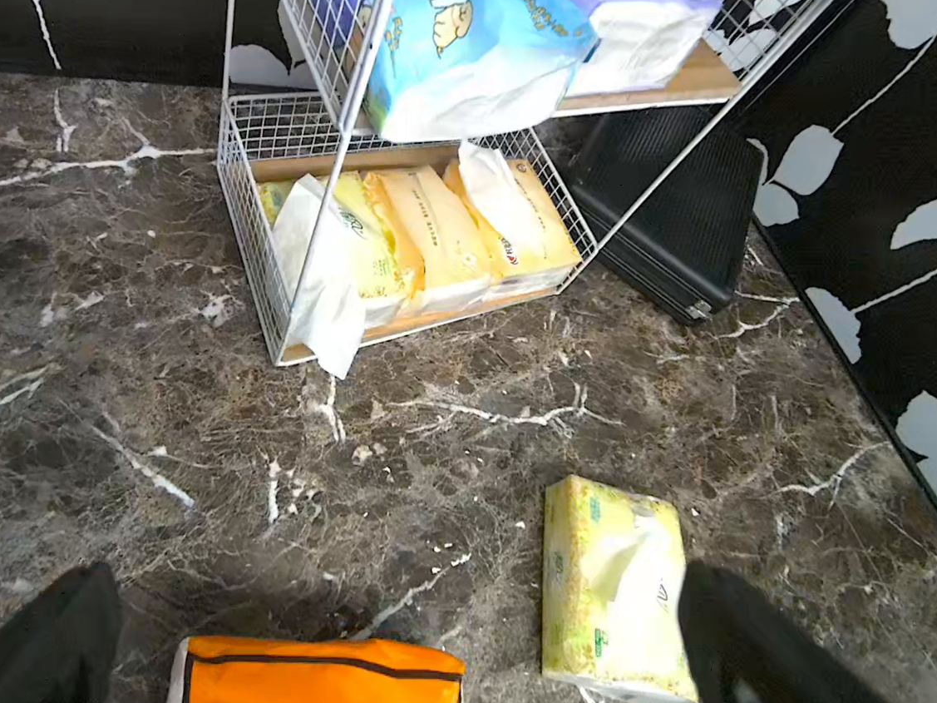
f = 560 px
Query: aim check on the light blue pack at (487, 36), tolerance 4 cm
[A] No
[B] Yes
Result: A
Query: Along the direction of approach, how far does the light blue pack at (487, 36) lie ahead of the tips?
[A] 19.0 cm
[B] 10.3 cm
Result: A
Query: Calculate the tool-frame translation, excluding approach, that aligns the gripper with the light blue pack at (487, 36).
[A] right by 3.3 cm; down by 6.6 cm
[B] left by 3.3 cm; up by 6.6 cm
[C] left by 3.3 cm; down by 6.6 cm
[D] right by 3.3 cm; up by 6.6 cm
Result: D
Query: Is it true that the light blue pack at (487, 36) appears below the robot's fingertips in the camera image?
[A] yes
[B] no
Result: B
